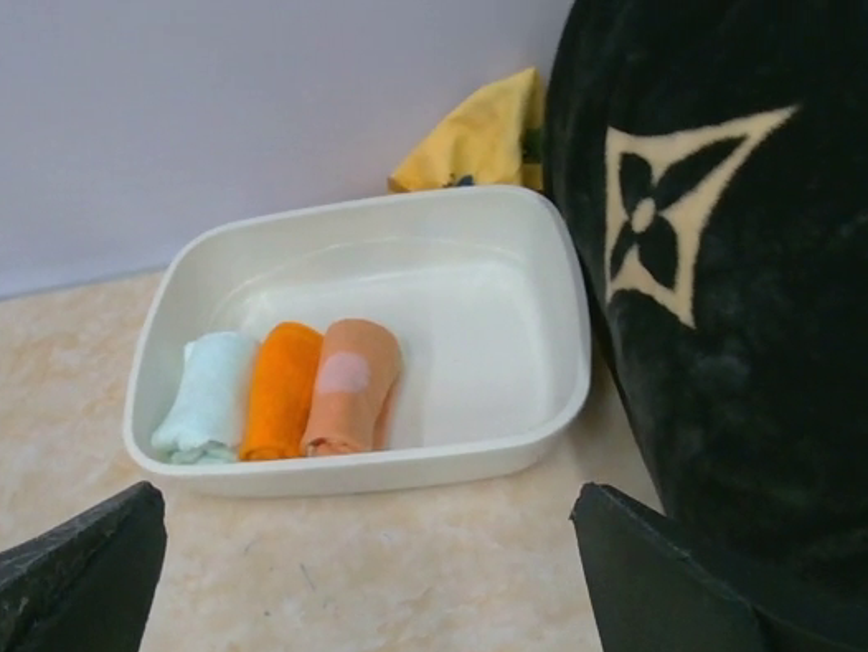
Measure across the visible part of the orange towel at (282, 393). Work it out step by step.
Actual span ~ 5.0 cm
Opposite edges: (251, 388), (310, 398)
Apparent span = sqrt((310 - 251)**2 + (398 - 388)**2) = 60 px
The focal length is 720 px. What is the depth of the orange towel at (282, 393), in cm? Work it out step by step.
Depth = focal length * actual span / apparent span = 720 * 5.0 / 60 = 60.0 cm
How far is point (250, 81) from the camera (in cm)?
65.0
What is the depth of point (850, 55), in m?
0.31
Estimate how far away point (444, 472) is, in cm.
51.7
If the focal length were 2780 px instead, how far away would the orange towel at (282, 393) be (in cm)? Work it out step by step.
Depth = focal length * actual span / apparent span = 2780 * 5.0 / 60 = 231.7 cm
